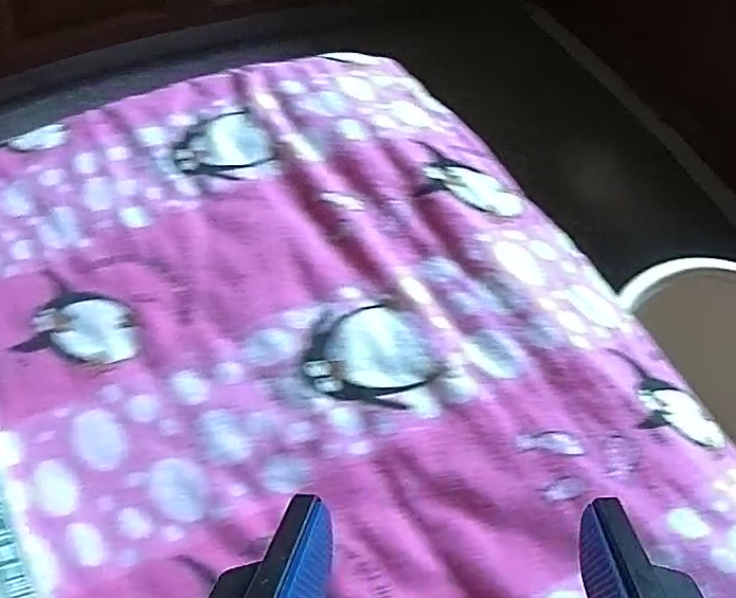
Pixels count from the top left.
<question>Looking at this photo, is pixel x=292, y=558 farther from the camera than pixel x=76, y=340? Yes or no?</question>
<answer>No.</answer>
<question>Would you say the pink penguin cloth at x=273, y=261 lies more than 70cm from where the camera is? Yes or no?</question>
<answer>No.</answer>
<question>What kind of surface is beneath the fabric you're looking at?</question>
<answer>A dark surface</answer>
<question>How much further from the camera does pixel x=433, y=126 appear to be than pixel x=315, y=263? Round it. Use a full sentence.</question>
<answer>With pixel x=315, y=263 set to zero depth, pixel x=433, y=126 sits at 7cm.</answer>
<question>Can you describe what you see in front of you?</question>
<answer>A pink cloth printed with penguins and pale spots lies on a dark surface, with a white-rimmed round object partly in view at the right and my two gripper fingers at the bottom.</answer>
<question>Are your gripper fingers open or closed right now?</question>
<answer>They are open, with a gap between them.</answer>
